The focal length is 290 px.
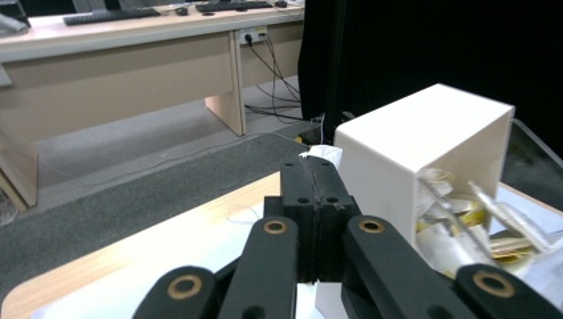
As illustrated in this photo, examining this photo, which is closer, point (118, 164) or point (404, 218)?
point (404, 218)

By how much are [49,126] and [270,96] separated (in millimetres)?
1424

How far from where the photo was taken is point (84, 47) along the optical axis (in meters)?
1.206

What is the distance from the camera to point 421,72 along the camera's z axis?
3.825 ft

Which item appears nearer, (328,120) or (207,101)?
(328,120)

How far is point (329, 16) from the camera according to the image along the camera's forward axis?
1.394 m

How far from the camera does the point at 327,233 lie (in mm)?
83

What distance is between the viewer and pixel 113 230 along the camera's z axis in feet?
4.219

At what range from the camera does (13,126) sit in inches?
48.69

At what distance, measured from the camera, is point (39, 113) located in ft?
4.124

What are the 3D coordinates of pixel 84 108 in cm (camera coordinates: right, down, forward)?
(-92.5, -24.1, 134.1)

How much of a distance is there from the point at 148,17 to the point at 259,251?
1722 mm

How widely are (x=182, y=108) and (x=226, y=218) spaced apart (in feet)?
6.443

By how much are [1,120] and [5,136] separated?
0.076m

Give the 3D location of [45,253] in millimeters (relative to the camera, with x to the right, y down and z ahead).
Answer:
(-988, 391, 1198)

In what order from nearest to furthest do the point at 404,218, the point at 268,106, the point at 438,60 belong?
1. the point at 404,218
2. the point at 438,60
3. the point at 268,106

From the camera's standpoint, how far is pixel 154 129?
6.530 ft

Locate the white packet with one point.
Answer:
(324, 154)
